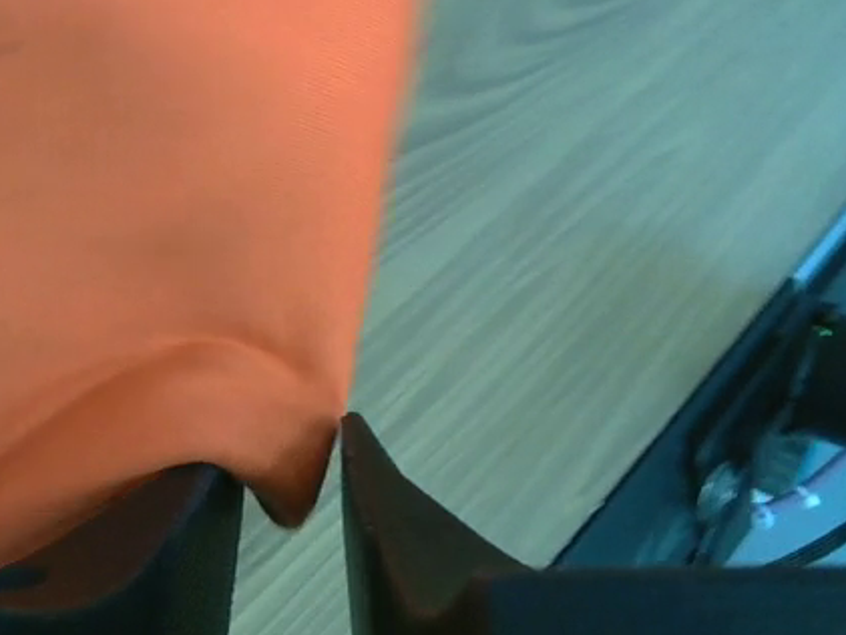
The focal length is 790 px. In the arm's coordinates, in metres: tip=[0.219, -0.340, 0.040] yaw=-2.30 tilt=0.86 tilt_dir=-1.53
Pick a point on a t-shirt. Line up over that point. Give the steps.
T-shirt: at (37, 113)
Spot straight below the gripper: (287, 428)
Gap right in the image ≈ -0.035 m
Gap up in the image ≈ 0.059 m
Image right, in the arm's axes = (cos(yaw), sin(yaw)) = (cos(-2.30), sin(-2.30)) = (-0.666, -0.746)
Image up, in the arm's axes = (-sin(yaw), cos(yaw)) = (0.746, -0.666)
Move = gap right × image right + gap up × image up = -0.035 × (-0.666, -0.746) + 0.059 × (0.746, -0.666) = (0.067, -0.013) m
New position = tip + move = (0.219, -0.340) + (0.067, -0.013) = (0.286, -0.353) m
Distance to move = √(0.067² + (-0.013)²) = 0.068 m
Already lined up (within 0.02 m)? 0.068 ≥ 0.02, so no
